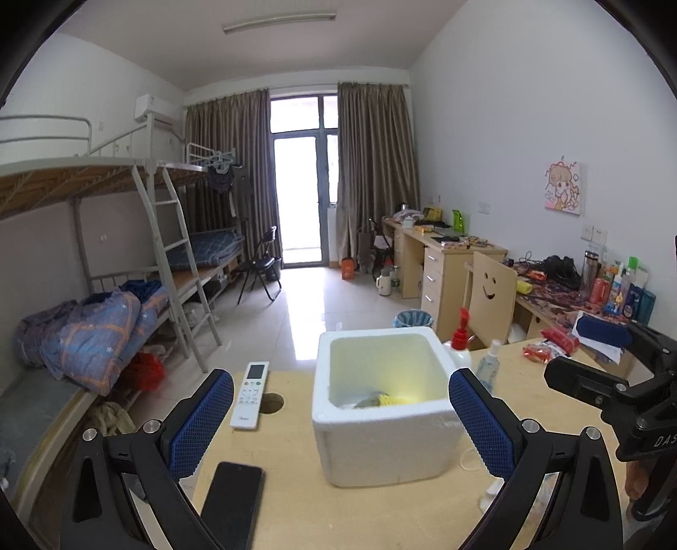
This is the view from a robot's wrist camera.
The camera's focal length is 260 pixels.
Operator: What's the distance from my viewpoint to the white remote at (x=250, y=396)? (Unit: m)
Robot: ~0.444 m
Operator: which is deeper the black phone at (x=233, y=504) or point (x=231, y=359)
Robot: Point (x=231, y=359)
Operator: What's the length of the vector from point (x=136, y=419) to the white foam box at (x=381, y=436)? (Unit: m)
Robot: ~1.649 m
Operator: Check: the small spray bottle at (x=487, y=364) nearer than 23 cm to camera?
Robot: No
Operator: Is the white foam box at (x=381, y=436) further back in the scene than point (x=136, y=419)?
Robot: No
